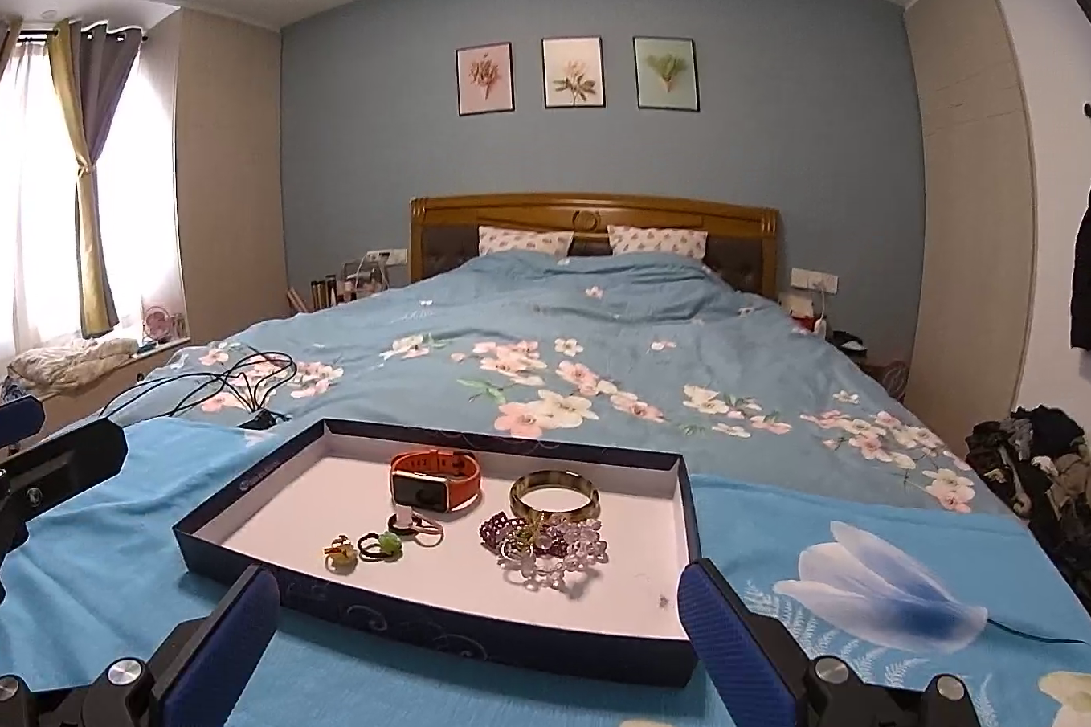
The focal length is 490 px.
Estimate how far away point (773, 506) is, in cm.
31.2
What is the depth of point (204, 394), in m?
0.870
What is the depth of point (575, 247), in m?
2.091
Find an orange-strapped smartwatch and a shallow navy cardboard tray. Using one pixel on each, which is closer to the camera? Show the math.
Orange-strapped smartwatch: at (435, 485), depth ≈ 32.8 cm
Shallow navy cardboard tray: at (442, 628), depth ≈ 21.3 cm
Depths: 21.3 < 32.8
Closer: shallow navy cardboard tray
